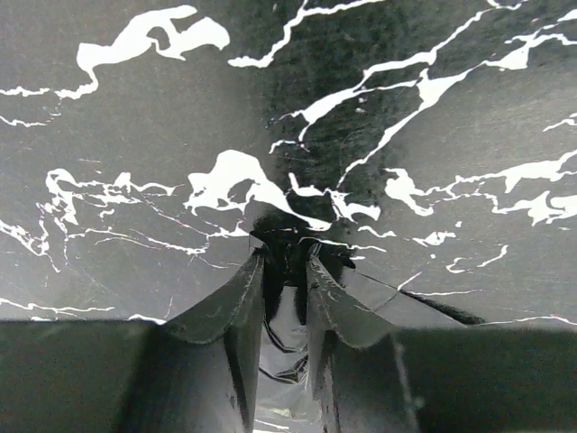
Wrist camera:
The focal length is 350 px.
Prompt: Estimate the depth separation of pixel (404, 291) relative to pixel (453, 241). Answer in a sentence.
Response: From the camera, pixel (404, 291) is more distant than pixel (453, 241) by 2.2 centimetres.

Prompt: Estimate the depth separation of the trash bag at (287, 361) relative to pixel (345, 134). Answer in a sentence.
Response: From the camera, the trash bag at (287, 361) is more distant than pixel (345, 134) by 5.3 centimetres.

Prompt: Estimate the depth separation of pixel (159, 138) relative to pixel (223, 287). Answer in a sentence.
Response: From the camera, pixel (159, 138) is more distant than pixel (223, 287) by 2.0 centimetres.

